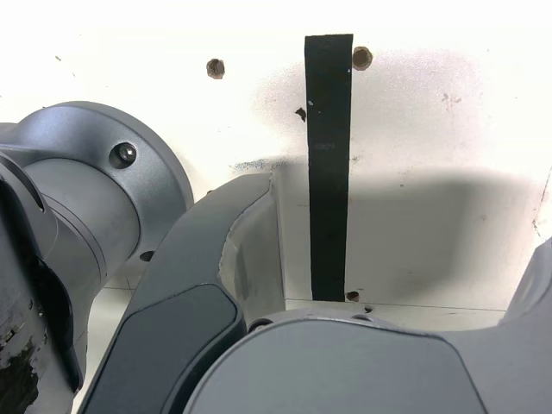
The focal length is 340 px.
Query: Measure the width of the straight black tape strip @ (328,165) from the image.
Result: 2.0 centimeters
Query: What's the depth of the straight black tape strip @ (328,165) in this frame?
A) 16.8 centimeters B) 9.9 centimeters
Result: A)
